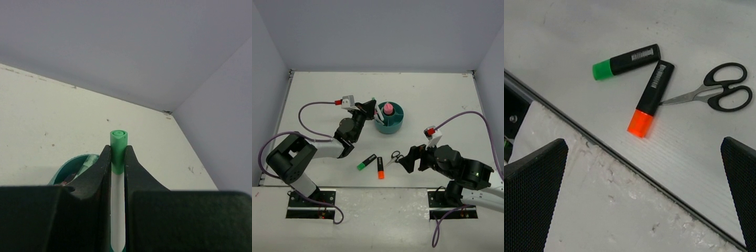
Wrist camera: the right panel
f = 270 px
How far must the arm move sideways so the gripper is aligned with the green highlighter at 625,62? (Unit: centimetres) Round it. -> 3 cm left.
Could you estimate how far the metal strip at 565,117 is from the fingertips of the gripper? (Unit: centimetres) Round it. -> 30 cm.
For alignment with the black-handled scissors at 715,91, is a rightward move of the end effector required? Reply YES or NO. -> YES.
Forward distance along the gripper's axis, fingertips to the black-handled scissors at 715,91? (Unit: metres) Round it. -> 0.14 m.
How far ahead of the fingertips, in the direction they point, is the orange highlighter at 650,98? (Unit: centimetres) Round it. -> 15 cm.
